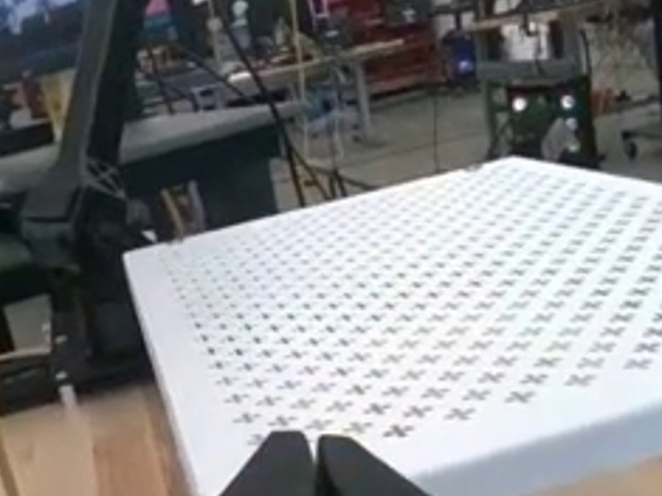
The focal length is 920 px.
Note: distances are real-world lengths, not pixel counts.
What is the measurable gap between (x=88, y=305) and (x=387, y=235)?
0.405 metres

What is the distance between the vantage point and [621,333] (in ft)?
0.862

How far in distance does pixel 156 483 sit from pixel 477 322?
33.5cm

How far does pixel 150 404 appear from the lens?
69.9 cm

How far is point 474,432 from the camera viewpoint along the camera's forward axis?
0.219m

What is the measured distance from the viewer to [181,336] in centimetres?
33.0

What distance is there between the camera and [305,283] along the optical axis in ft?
1.225

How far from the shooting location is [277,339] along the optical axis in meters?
0.308

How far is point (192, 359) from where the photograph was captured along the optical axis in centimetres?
30.3

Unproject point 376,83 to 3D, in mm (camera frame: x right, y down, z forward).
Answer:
(204, -808, 4693)

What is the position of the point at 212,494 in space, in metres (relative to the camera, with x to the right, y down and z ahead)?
(-0.028, 0.057, 0.208)

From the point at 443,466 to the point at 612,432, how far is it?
4.0cm

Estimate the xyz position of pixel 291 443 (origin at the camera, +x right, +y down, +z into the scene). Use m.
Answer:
(-0.004, 0.021, 0.098)

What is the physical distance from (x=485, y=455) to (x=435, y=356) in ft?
0.209

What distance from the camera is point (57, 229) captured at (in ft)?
2.312

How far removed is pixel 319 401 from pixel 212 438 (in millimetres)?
32

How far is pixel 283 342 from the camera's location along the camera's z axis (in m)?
0.304
